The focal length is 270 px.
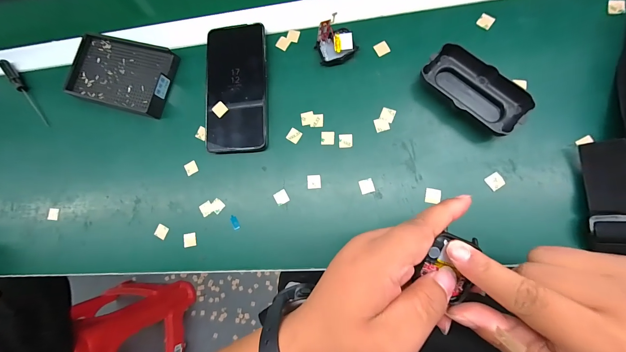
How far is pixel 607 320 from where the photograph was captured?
0.439 feet

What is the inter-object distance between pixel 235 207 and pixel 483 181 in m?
0.28

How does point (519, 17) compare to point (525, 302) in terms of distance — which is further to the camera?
point (519, 17)

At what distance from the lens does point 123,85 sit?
361 millimetres

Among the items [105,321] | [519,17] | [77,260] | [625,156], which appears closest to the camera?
[625,156]

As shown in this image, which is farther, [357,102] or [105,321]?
[105,321]

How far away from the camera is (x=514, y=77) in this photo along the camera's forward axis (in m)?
0.31

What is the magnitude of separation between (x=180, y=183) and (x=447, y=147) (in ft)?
1.07

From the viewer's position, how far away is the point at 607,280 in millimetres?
144

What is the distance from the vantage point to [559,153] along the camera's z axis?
0.937 ft

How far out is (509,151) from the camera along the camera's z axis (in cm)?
29.1

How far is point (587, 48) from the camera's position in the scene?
0.971 ft

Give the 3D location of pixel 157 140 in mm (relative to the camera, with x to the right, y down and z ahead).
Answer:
(-205, -47, 357)

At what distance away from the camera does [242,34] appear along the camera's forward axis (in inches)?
13.41

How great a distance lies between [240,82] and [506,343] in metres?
0.35

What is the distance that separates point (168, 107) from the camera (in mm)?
364

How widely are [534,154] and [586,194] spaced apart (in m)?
0.06

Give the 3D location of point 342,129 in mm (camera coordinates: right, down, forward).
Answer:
(35, -55, 321)

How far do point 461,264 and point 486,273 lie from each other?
0.01 metres

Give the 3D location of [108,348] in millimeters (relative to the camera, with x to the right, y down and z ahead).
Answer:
(-546, 461, 722)

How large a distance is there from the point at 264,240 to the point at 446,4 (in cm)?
35.7

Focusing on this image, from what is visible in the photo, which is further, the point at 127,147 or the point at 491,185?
the point at 127,147

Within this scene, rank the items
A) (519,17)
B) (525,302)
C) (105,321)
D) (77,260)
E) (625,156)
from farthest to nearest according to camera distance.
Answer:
(105,321) > (77,260) > (519,17) > (625,156) > (525,302)
